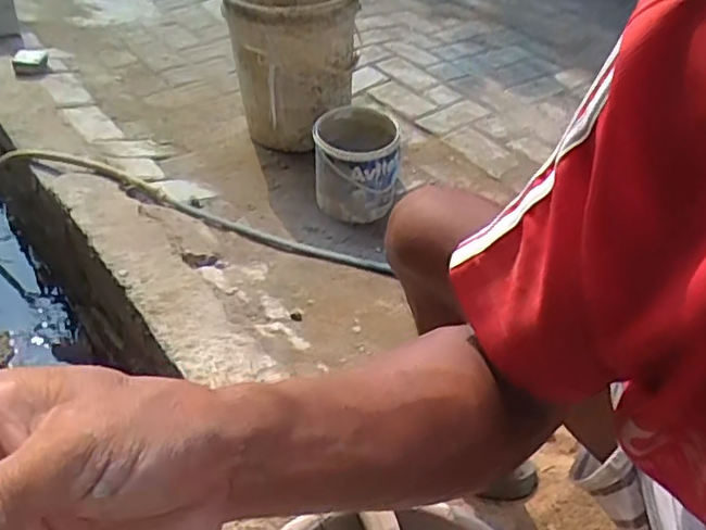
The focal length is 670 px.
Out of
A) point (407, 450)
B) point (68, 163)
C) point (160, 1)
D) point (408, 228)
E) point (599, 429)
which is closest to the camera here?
point (407, 450)

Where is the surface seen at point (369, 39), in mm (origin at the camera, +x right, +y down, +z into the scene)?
(47, -626, 1875)

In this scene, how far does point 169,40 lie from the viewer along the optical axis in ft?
6.42

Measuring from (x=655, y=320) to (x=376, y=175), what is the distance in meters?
1.08

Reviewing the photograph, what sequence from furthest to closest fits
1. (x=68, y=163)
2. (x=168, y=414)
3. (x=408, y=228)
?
1. (x=68, y=163)
2. (x=408, y=228)
3. (x=168, y=414)

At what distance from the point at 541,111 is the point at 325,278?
2.617 feet

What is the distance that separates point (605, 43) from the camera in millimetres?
1954

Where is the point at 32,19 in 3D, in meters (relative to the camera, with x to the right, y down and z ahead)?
(-0.934, -0.716, 1.964)

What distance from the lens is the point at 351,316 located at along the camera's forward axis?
3.887 feet

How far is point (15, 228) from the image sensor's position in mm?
1733

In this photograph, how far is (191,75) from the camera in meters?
1.79

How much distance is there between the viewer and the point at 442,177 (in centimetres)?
149.9

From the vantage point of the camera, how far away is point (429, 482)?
33.9 cm

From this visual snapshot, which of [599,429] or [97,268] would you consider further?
[97,268]

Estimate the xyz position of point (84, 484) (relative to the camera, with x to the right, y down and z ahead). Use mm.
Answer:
(-80, 66, 202)

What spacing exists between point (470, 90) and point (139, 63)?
35.84 inches

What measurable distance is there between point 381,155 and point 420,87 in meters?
0.54

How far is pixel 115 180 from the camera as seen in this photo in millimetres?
1377

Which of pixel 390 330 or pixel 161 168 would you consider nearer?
pixel 390 330

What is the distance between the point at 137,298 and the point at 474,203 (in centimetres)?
68.6

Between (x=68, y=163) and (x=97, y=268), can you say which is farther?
(x=68, y=163)

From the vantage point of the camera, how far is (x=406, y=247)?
0.60m

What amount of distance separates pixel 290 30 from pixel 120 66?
0.73 m
